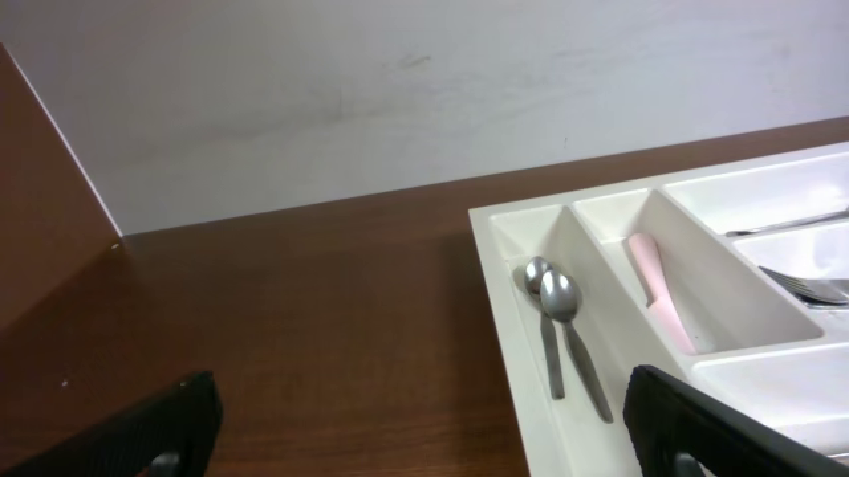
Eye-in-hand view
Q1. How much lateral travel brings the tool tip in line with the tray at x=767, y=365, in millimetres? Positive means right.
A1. +181

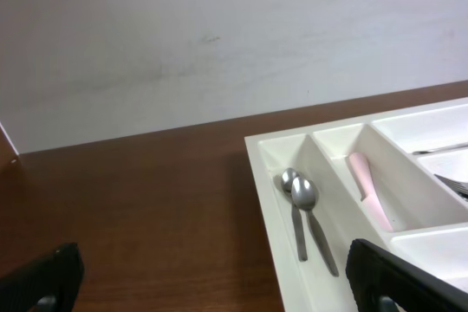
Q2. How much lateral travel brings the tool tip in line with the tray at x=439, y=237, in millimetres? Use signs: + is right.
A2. +181

